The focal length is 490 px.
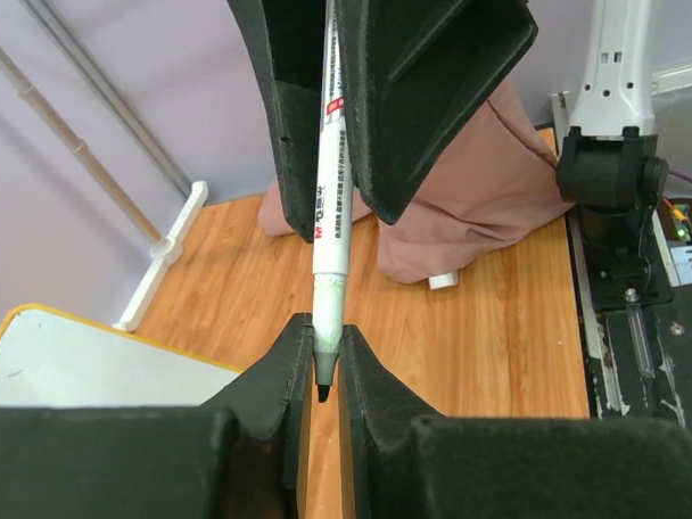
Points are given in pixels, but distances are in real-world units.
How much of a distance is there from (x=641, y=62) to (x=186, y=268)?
2.359 ft

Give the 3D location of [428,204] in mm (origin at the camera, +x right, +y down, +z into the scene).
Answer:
(107, -72, 652)

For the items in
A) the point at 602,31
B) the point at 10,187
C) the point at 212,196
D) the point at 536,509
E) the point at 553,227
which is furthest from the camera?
the point at 212,196

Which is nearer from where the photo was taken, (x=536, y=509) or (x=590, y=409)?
(x=536, y=509)

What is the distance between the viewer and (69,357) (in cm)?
48.9

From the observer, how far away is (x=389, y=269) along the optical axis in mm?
618

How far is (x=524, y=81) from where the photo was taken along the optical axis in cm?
76.7

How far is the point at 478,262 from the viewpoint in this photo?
611 millimetres

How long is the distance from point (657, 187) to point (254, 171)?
2.377 feet

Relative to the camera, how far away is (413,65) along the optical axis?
12.7cm

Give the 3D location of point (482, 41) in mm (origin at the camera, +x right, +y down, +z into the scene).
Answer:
(39, -63, 143)

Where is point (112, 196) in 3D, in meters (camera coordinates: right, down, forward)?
(-0.388, -0.105, 0.799)

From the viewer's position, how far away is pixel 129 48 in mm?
831

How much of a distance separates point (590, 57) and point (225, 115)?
0.641m

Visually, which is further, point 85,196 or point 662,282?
point 85,196

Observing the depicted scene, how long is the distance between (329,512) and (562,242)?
1.293ft

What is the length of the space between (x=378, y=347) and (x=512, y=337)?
0.500 ft

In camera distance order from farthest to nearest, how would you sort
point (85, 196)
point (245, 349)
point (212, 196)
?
point (212, 196)
point (85, 196)
point (245, 349)

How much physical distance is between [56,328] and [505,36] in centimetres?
51.6

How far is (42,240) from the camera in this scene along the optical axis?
2.456 ft

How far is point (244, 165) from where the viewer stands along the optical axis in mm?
984

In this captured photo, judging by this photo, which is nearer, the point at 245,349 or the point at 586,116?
the point at 586,116

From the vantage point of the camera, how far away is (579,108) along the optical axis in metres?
0.457
